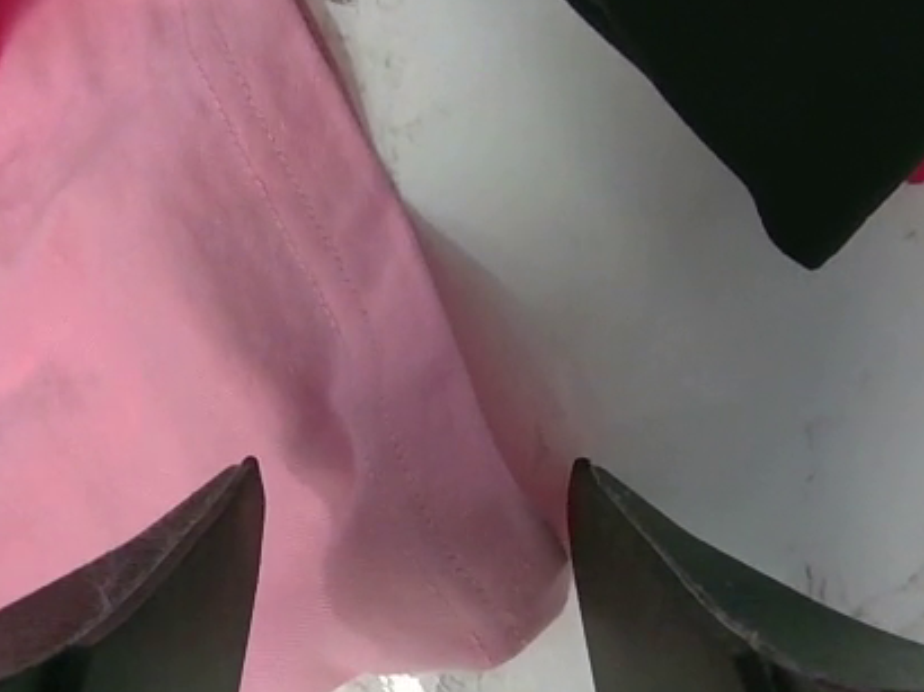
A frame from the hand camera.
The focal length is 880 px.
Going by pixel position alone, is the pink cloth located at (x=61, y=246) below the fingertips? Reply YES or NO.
NO
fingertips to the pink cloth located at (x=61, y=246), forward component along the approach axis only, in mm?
69 mm
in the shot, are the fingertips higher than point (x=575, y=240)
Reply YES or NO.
NO
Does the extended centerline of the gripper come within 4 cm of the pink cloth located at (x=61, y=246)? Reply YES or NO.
NO
